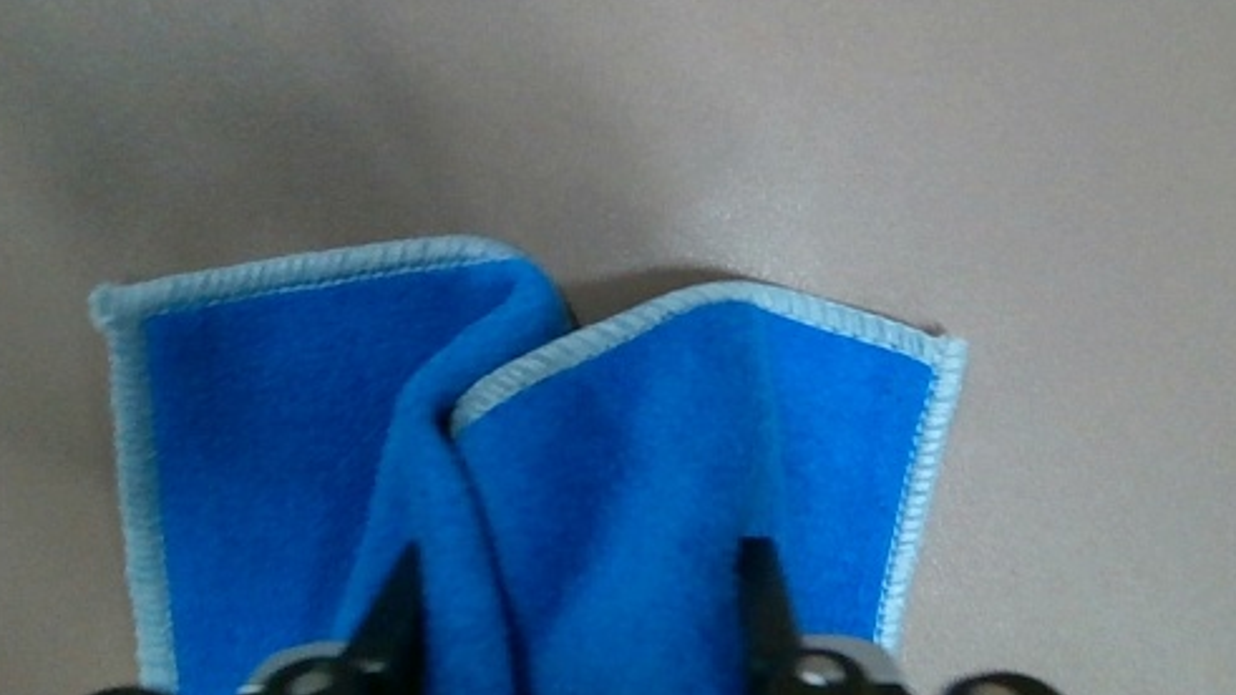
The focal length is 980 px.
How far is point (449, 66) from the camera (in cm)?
18.1
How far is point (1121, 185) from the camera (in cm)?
19.7
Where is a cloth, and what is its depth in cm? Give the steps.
Position in the image: (331, 411)
Opposite edges: (120, 478), (903, 605)
Apparent span = √((903 − 120)² + (605 − 478)²) = 793 px
True span ≈ 15.0 cm
Depth = focal length × true span ÷ apparent span = 980 × 15.0 ÷ 793 = 18.5 cm
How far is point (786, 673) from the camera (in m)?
0.12
